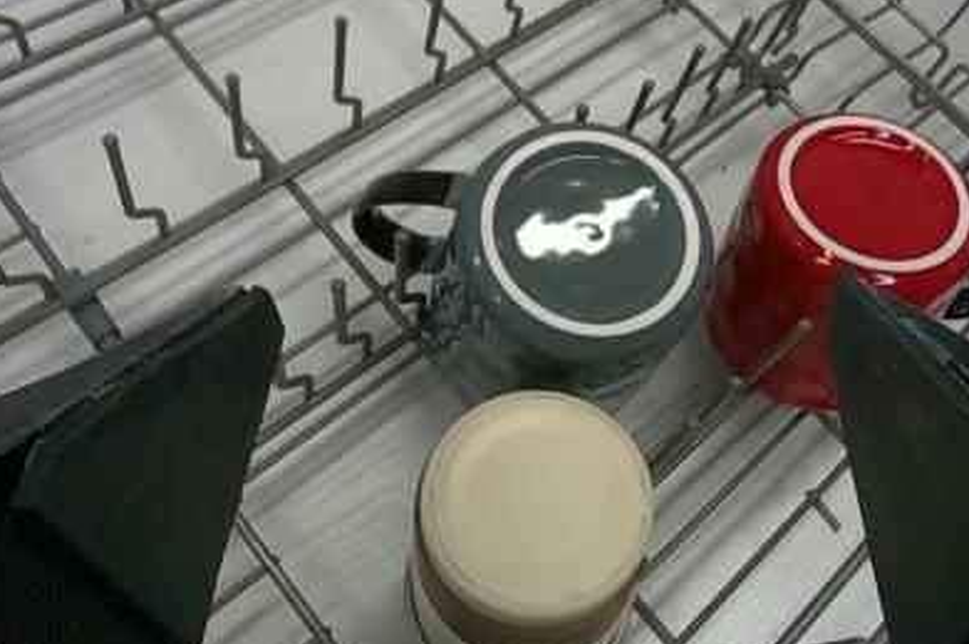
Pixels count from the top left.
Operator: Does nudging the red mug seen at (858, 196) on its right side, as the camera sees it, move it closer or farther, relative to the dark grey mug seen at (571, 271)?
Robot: closer
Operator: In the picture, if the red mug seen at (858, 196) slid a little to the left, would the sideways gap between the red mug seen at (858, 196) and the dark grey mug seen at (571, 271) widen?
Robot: no
